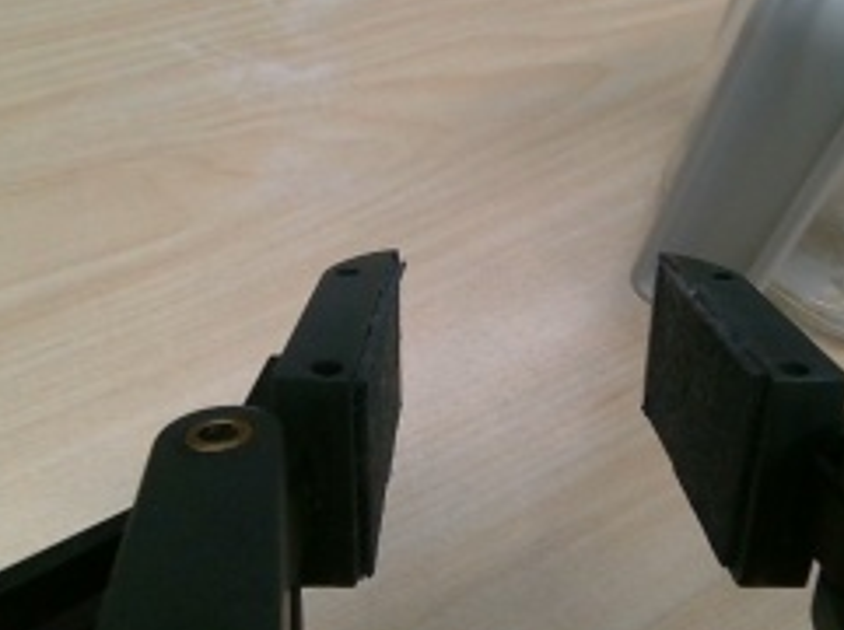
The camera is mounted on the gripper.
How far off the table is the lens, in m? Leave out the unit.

0.140

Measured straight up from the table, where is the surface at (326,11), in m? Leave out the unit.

0.000

